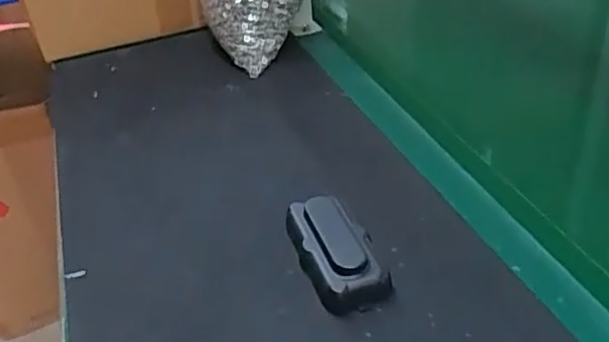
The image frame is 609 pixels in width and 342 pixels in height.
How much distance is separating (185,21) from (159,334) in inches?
22.00

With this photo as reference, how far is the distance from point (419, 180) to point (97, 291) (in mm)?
282

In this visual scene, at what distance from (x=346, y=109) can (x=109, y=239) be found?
0.277 m

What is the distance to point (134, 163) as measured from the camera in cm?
62.5

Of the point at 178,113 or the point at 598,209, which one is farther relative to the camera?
the point at 598,209

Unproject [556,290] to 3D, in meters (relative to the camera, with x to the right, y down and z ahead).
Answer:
(0.174, 0.083, 0.428)

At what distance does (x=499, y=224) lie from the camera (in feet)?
1.625

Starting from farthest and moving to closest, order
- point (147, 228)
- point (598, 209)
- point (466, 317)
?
1. point (598, 209)
2. point (147, 228)
3. point (466, 317)

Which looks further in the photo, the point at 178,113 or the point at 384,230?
the point at 178,113

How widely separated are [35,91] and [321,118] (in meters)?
1.030

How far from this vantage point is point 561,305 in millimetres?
420

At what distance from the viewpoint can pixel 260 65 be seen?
0.733m

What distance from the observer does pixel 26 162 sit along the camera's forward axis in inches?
45.37

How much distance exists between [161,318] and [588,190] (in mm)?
1508

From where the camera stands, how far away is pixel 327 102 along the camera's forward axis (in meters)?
0.662

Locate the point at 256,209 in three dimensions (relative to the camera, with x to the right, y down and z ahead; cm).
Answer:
(-4.3, 3.5, 55.6)

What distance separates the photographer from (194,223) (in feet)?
1.757

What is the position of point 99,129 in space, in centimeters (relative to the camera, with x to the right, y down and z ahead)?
(-21.8, -4.5, 65.9)

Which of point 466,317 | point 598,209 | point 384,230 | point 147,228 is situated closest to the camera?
point 466,317

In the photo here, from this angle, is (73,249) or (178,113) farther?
(178,113)

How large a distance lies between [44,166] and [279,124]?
0.676 m

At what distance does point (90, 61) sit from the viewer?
2.659 ft

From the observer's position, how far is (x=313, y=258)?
44.2 centimetres
